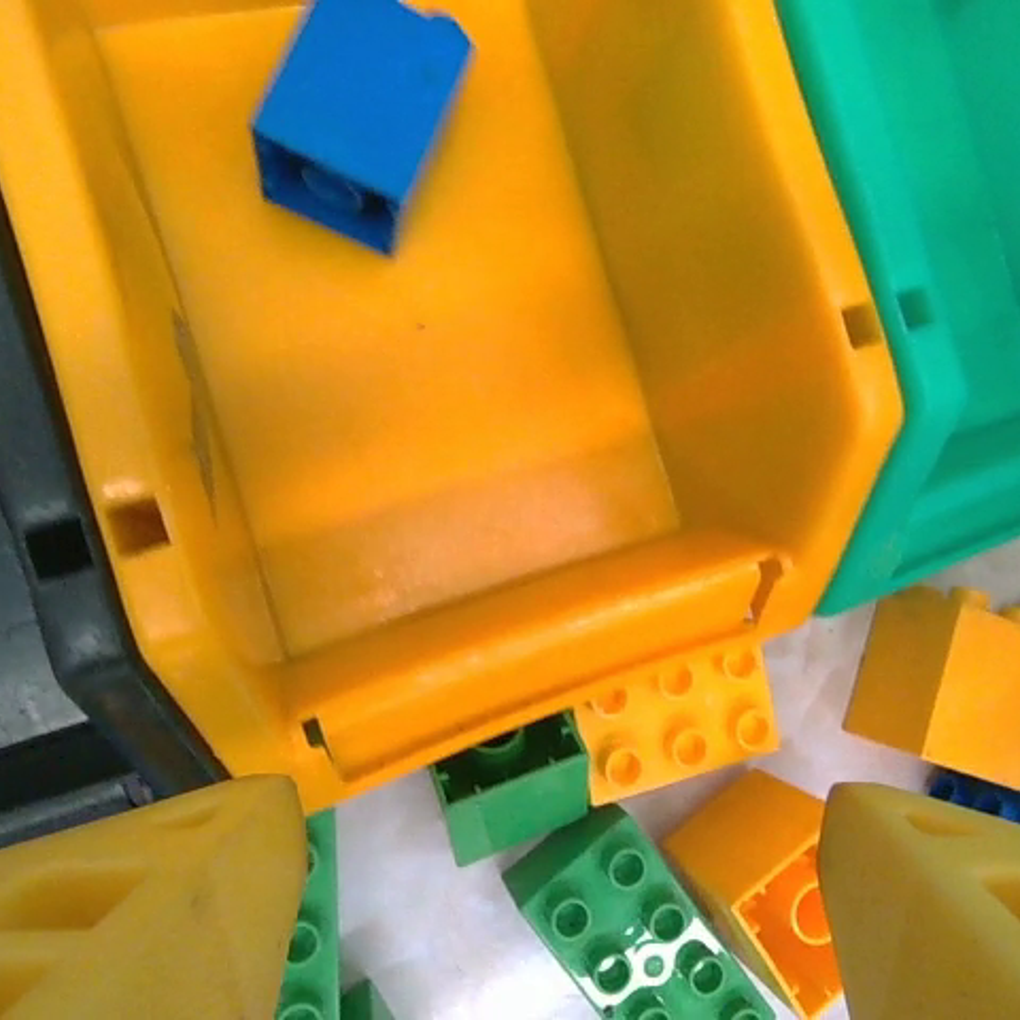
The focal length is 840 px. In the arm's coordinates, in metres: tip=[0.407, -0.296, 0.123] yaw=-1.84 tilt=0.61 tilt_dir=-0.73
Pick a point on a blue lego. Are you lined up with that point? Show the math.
Blue lego: at (349, 117)
Going straight down, the gripper lands at: (455, 727)
Offset right in the picture ≈ -0.023 m
Offset up in the picture ≈ 0.116 m
Picture right, in the arm's axes = (cos(yaw), sin(yaw)) = (cos(-1.84), sin(-1.84)) = (-0.266, -0.964)
Picture up, in the arm's axes = (-sin(yaw), cos(yaw)) = (0.964, -0.266)
Move = offset right × picture right + offset up × picture up = -0.023 × (-0.266, -0.964) + 0.116 × (0.964, -0.266) = (0.118, -0.009) m
New position = tip + move = (0.407, -0.296) + (0.118, -0.009) = (0.525, -0.305) m
Length of the move = √(0.118² + (-0.009)²) = 0.118 m
Lined up (within 0.02 m)? 0.118 ≥ 0.02, so no
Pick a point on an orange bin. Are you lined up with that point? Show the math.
Orange bin: at (415, 494)
Going straight down, the gripper lands at: (455, 727)
Offset right in the picture ≈ -0.004 m
Offset up in the picture ≈ 0.048 m
Picture right, in the arm's axes = (cos(yaw), sin(yaw)) = (cos(-1.84), sin(-1.84)) = (-0.266, -0.964)
Picture up, in the arm's axes = (-sin(yaw), cos(yaw)) = (0.964, -0.266)
Move = offset right × picture right + offset up × picture up = -0.004 × (-0.266, -0.964) + 0.048 × (0.964, -0.266) = (0.047, -0.009) m
New position = tip + move = (0.407, -0.296) + (0.047, -0.009) = (0.454, -0.305) m
Length of the move = √(0.047² + (-0.009)²) = 0.048 m
Lined up (within 0.02 m)? 0.048 ≥ 0.02, so no
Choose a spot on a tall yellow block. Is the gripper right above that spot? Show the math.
Tall yellow block: at (955, 674)
Going straight down, the gripper lands at: (455, 727)
Offset right in the picture ≈ 0.120 m
Offset up in the picture ≈ 0.006 m
Picture right, in the arm's axes = (cos(yaw), sin(yaw)) = (cos(-1.84), sin(-1.84)) = (-0.266, -0.964)
Picture up, in the arm's axes = (-sin(yaw), cos(yaw)) = (0.964, -0.266)
Move = offset right × picture right + offset up × picture up = 0.120 × (-0.266, -0.964) + 0.006 × (0.964, -0.266) = (-0.026, -0.117) m
New position = tip + move = (0.407, -0.296) + (-0.026, -0.117) = (0.381, -0.413) m
Length of the move = √((-0.026)² + (-0.117)²) = 0.120 m
Lined up (within 0.02 m)? 0.120 ≥ 0.02, so no
